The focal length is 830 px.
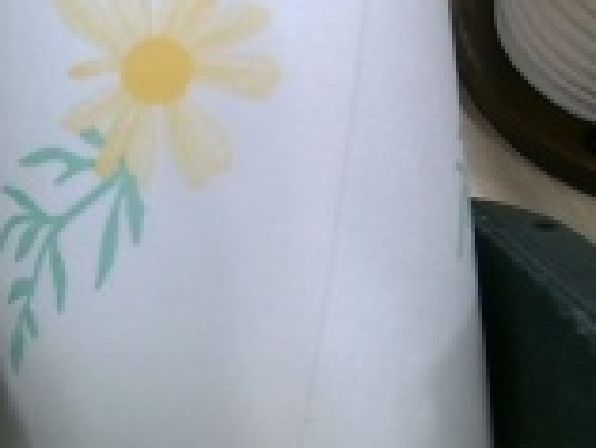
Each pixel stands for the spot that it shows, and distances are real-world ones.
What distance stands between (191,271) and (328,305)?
0.011 metres

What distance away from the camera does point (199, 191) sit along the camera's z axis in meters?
0.061

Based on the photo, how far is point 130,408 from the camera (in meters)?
0.061

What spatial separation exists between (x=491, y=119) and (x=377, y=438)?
0.578 ft

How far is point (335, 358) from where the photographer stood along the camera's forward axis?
0.064 metres

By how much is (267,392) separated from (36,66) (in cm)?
3.1

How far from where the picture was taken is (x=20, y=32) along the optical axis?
6.3 cm

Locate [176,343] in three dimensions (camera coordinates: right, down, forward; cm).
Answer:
(-0.9, 0.9, 6.1)

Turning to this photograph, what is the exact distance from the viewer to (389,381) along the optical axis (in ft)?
0.219

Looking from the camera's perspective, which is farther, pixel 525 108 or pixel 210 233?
pixel 525 108

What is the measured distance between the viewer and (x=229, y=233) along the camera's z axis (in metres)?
0.061

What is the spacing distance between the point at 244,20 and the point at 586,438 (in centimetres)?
4.3

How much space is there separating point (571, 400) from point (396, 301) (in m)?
0.018

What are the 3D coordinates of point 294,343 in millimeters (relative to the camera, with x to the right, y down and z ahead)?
(-1, 9, 63)

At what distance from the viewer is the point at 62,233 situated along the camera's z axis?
0.061 metres

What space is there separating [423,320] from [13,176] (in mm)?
35

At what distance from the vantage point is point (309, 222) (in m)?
0.063

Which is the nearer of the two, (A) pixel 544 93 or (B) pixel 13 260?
(B) pixel 13 260

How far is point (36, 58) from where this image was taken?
62mm

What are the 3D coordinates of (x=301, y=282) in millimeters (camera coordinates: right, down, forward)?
(0, 4, 63)
